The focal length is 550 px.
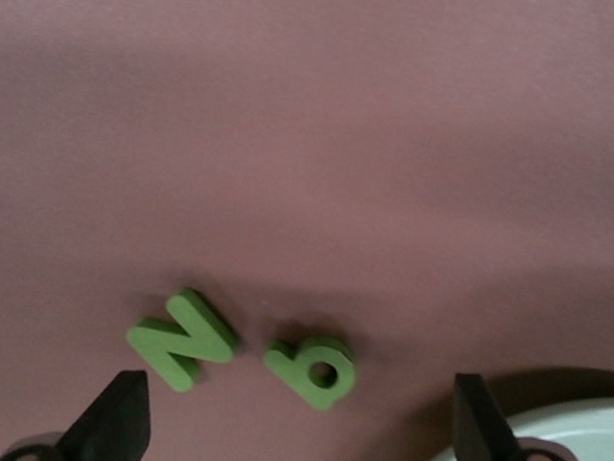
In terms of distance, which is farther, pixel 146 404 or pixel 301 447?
pixel 301 447

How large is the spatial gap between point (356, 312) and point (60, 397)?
0.406ft

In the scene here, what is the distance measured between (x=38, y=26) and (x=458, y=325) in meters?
0.178

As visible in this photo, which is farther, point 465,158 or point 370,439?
point 370,439

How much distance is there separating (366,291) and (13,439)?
15.8 cm

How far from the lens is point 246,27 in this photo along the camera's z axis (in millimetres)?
176

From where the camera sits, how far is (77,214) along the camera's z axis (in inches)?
7.91

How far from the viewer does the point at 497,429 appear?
0.121m

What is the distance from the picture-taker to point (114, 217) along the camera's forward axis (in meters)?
0.200

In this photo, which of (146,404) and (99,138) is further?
(99,138)

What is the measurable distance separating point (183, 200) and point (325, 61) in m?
0.069

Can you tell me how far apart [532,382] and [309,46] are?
0.148 m

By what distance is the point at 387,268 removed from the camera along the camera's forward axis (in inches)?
7.78

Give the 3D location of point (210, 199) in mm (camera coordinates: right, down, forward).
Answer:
(-34, -11, 195)

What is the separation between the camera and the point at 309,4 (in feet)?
0.563

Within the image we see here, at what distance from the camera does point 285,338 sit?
210 millimetres

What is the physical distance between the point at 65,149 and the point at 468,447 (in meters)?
0.159

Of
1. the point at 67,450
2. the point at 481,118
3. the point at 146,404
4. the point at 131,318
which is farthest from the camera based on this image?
the point at 131,318

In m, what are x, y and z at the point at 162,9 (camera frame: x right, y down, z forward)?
(-0.047, -0.072, 0.176)

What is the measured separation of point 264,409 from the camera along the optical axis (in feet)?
0.723

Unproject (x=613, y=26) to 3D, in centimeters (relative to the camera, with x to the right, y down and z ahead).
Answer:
(9.7, -6.5, 16.6)

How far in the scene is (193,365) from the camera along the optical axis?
21.5 cm

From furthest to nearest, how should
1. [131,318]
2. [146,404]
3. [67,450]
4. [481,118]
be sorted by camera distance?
[131,318] → [481,118] → [146,404] → [67,450]
